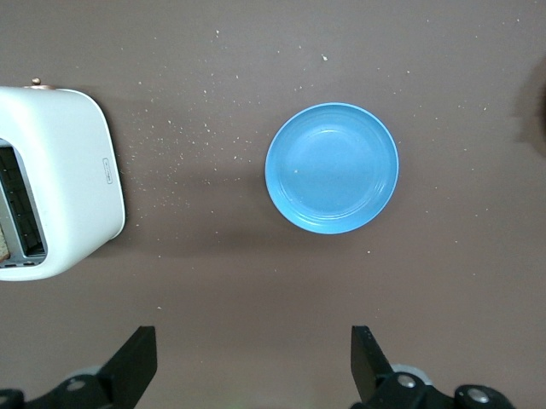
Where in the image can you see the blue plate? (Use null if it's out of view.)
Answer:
(332, 168)
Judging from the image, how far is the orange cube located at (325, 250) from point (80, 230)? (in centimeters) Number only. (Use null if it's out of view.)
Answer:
null
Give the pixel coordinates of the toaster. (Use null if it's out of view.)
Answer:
(60, 204)
